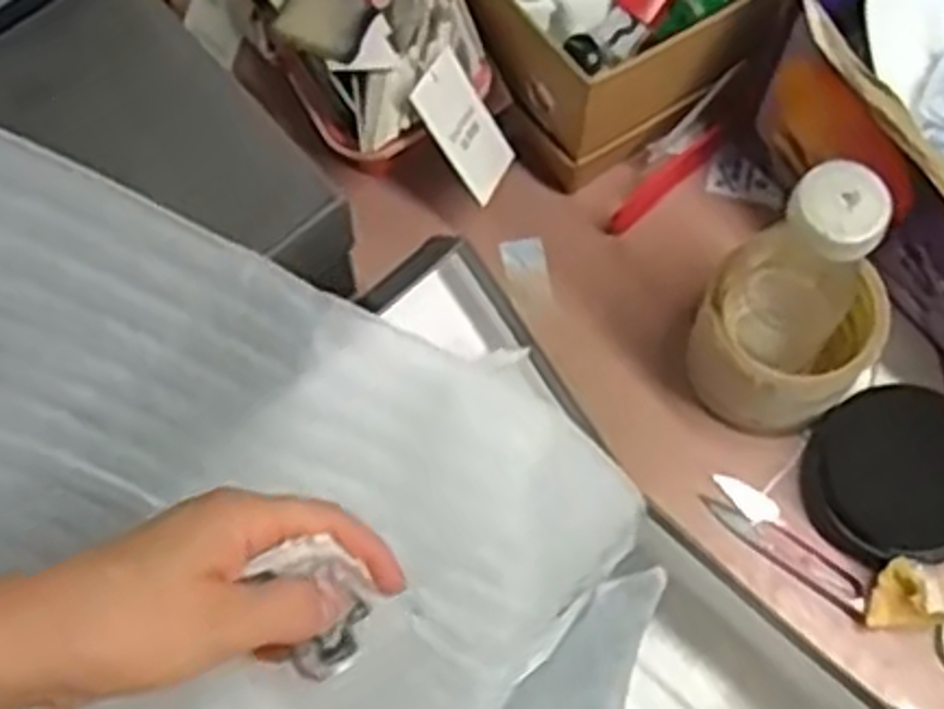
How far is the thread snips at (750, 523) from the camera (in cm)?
64.3
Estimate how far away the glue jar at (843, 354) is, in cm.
63.0
